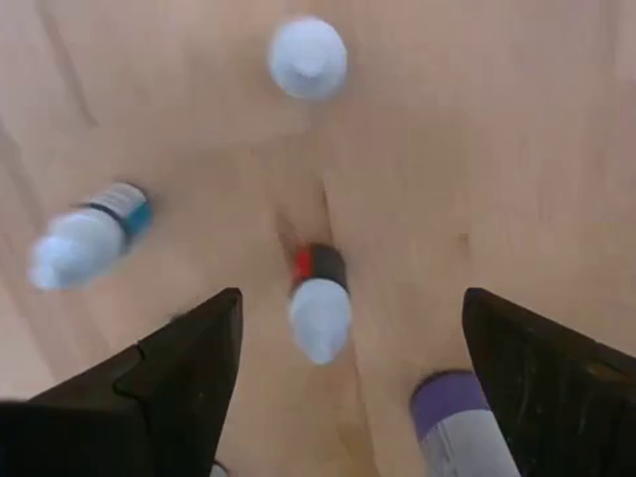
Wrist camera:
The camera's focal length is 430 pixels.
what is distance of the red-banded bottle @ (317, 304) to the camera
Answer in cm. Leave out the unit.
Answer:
11.8
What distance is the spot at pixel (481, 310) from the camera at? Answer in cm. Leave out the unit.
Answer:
9.6
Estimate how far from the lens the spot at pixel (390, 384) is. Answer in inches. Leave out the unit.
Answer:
6.9
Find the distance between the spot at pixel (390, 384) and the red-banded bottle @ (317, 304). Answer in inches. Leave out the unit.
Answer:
3.0
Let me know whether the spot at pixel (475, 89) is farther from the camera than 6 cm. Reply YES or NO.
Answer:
YES
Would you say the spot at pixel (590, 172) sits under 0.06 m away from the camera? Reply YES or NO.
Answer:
NO
